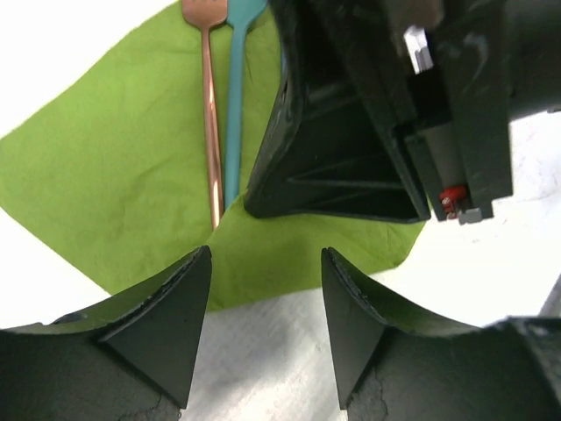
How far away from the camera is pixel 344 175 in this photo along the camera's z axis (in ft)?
0.420

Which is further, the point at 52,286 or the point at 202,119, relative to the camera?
the point at 202,119

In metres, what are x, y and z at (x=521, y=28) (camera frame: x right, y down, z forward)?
(0.049, -0.038, 0.070)

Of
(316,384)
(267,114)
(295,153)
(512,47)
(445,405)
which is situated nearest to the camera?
(445,405)

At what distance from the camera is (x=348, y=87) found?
0.288 ft

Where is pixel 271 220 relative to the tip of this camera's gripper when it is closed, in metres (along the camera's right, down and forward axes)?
(0.001, -0.014, 0.040)

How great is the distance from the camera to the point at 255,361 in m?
0.178

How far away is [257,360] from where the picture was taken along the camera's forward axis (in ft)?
0.585

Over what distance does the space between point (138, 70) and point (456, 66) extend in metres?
0.176

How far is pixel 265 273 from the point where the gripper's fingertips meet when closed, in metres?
0.039

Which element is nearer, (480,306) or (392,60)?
(392,60)

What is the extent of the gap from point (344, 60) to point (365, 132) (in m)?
0.040

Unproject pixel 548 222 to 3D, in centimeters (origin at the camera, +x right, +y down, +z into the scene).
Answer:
(19.6, 0.6, 24.7)

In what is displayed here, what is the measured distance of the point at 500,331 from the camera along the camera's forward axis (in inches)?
1.37

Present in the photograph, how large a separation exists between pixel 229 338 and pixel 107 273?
69mm

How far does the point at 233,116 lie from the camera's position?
0.193 metres

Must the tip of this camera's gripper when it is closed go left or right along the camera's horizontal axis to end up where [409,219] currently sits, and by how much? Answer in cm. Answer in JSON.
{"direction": "right", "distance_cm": 5.5}

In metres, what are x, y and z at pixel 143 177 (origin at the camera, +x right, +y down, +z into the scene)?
(-0.071, -0.019, 0.180)

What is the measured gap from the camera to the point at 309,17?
7.5 centimetres

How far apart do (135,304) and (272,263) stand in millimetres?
108

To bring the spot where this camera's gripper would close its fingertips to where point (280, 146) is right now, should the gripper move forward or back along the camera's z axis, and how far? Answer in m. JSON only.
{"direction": "back", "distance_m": 0.031}

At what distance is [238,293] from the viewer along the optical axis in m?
0.181

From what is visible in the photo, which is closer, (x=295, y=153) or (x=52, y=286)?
(x=295, y=153)

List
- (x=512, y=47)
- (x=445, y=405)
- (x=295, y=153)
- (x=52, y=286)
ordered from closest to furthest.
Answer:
(x=445, y=405) < (x=512, y=47) < (x=295, y=153) < (x=52, y=286)

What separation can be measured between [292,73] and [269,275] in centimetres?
12.4

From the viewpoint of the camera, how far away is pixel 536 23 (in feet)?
0.225

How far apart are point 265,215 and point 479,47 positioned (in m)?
0.117
